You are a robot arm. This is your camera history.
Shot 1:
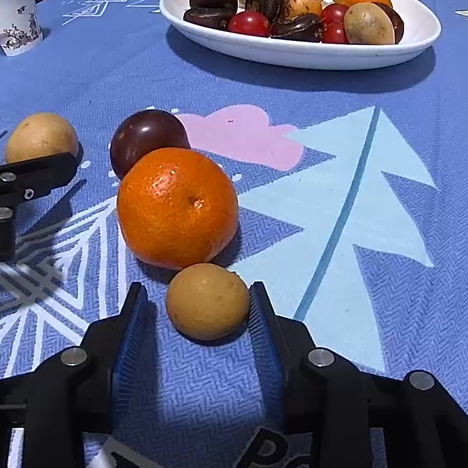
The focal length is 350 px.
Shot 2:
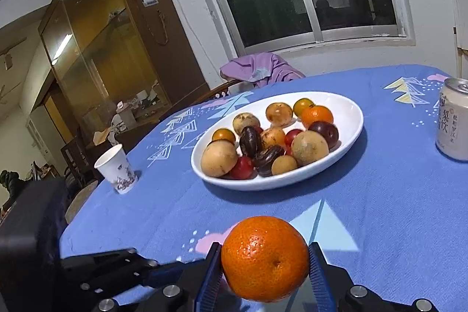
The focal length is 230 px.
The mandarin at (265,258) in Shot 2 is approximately 4.5 centimeters in width.
